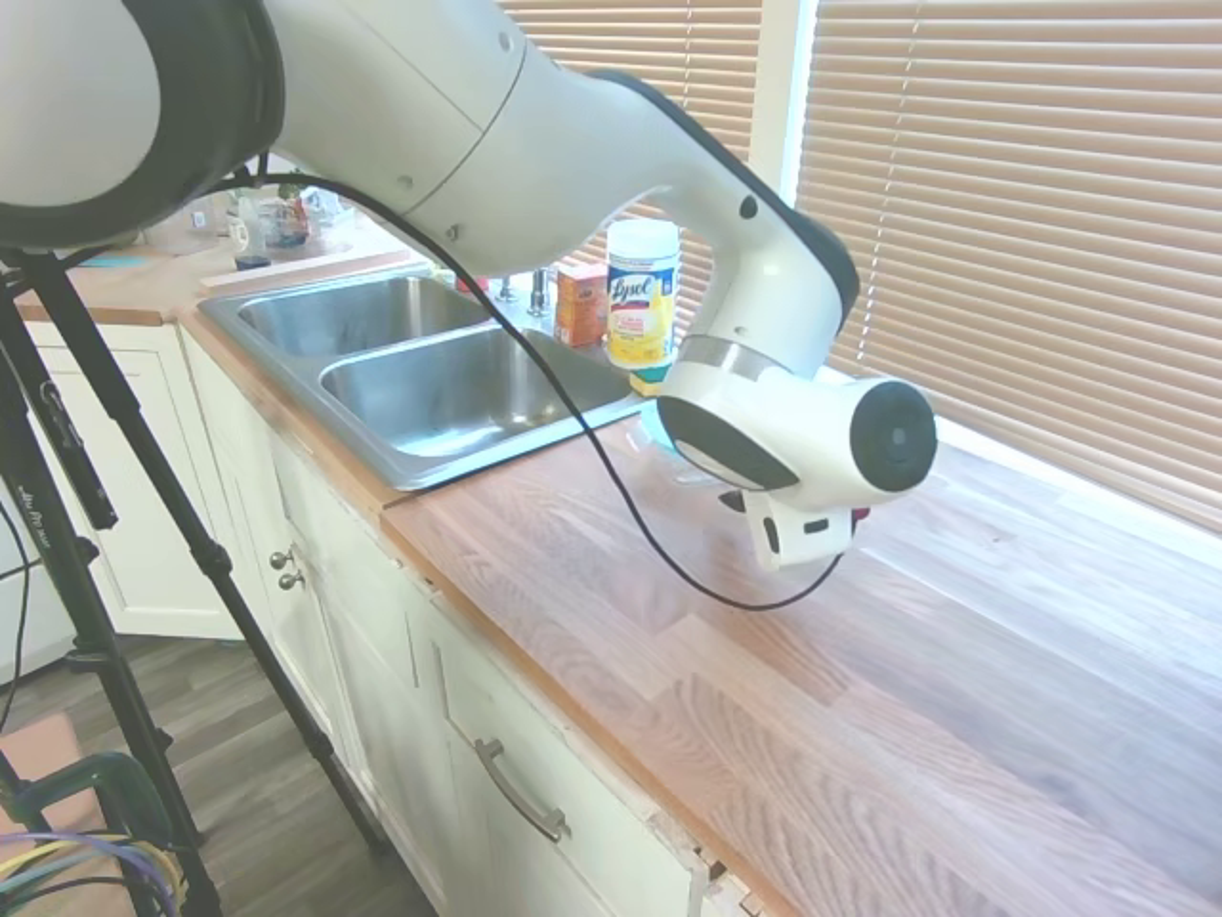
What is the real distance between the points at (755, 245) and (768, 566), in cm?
29.7
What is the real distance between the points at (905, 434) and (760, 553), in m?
0.246
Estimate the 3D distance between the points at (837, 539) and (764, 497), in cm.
7.0
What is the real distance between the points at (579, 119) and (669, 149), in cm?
7.3
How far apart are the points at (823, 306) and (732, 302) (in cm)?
6.1
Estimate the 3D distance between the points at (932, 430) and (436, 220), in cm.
32.0
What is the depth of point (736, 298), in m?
0.502
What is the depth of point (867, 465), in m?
0.457
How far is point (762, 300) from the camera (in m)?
0.495
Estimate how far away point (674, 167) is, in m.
0.411
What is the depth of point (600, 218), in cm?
37.0
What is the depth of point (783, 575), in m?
0.633
